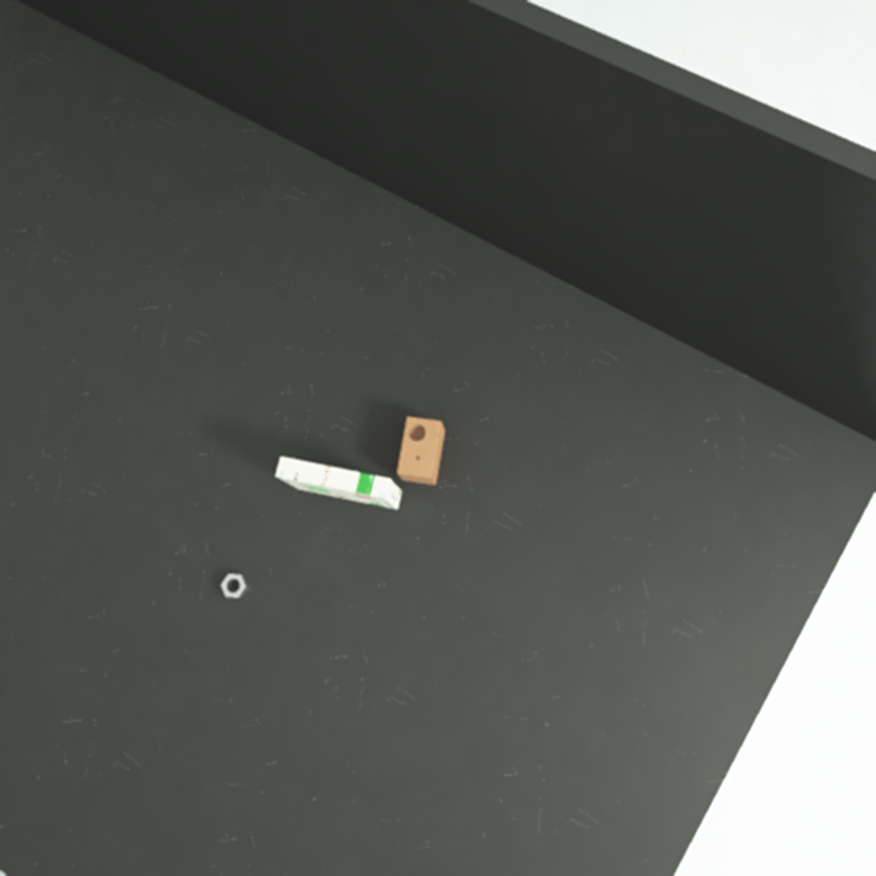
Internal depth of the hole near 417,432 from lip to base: 1.3 cm
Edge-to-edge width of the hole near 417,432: 2.0 cm
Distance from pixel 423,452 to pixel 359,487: 8.9 cm
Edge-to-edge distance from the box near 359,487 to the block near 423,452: 1.3 cm
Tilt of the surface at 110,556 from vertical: 90 deg
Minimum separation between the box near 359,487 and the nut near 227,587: 11.8 cm
